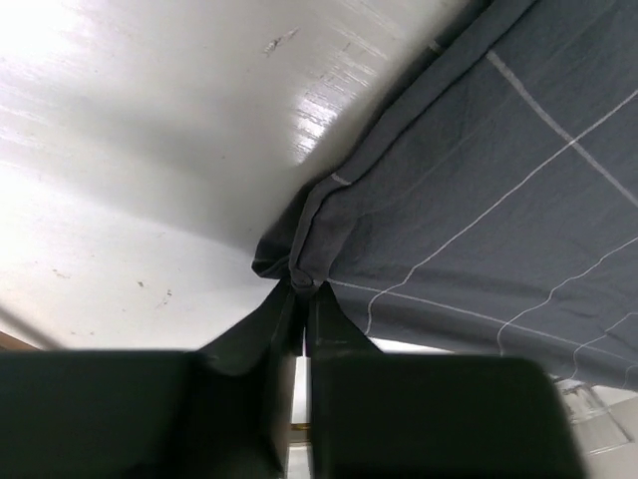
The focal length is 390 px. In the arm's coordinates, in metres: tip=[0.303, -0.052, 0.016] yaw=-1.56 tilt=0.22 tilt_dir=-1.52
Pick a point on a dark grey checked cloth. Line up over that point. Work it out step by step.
Dark grey checked cloth: at (475, 229)
Spot straight below the gripper: (300, 273)
Error right in the picture ≈ 0.070 m
Error up in the picture ≈ 0.011 m
Picture right, in the arm's axes = (cos(yaw), sin(yaw)) = (cos(-1.56), sin(-1.56)) = (0.011, -1.000)
Picture up, in the arm's axes = (-sin(yaw), cos(yaw)) = (1.000, 0.011)
Move = error right × picture right + error up × picture up = 0.070 × (0.011, -1.000) + 0.011 × (1.000, 0.011) = (0.012, -0.070) m
New position = tip + move = (0.303, -0.052) + (0.012, -0.070) = (0.315, -0.122) m
Distance to move = √(0.012² + (-0.070)²) = 0.071 m
Lined up before moving (within 0.02 m)? 0.071 ≥ 0.02, so no
